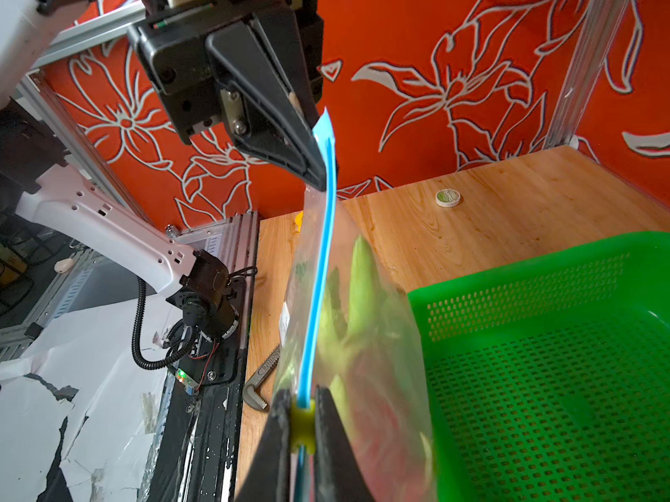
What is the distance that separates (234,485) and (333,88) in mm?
635

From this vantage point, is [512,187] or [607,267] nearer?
[607,267]

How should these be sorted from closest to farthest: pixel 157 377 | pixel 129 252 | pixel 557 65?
pixel 129 252, pixel 157 377, pixel 557 65

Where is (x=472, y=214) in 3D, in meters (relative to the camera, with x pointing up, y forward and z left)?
(0.068, 0.587, -0.265)

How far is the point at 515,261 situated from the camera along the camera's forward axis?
50.2 centimetres

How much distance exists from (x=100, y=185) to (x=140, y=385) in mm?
431

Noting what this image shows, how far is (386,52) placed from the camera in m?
0.542

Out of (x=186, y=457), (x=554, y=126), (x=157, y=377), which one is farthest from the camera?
(x=554, y=126)

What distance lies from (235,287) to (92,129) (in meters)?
0.434

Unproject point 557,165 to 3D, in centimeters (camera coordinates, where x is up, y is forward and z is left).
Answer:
(16.5, 63.6, -45.5)

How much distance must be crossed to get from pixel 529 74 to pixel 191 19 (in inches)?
27.82

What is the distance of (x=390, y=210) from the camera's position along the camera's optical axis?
0.636 m

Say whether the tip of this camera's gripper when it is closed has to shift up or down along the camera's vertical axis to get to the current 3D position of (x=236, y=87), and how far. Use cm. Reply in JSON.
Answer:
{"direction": "up", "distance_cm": 12.8}

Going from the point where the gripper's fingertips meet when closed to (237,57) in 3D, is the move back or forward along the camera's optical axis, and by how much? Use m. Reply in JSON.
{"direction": "forward", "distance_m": 0.035}

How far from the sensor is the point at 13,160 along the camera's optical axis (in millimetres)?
237

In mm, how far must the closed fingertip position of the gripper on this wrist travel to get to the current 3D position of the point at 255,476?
35

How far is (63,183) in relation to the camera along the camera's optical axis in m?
0.273

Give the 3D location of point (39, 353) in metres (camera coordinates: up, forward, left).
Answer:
(-0.200, 0.522, 0.617)

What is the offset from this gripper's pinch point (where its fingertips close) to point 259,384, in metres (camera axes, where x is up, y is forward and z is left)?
(-0.138, 0.322, 0.105)

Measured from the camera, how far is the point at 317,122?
14.3cm

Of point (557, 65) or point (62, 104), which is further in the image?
point (557, 65)

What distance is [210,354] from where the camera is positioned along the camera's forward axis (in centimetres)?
45.9

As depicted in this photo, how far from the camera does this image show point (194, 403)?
41.3cm

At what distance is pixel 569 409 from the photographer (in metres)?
0.358

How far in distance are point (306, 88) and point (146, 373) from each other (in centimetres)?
52.9

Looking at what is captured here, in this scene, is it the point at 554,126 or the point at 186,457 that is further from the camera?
the point at 554,126

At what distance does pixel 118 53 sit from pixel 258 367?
57.2cm
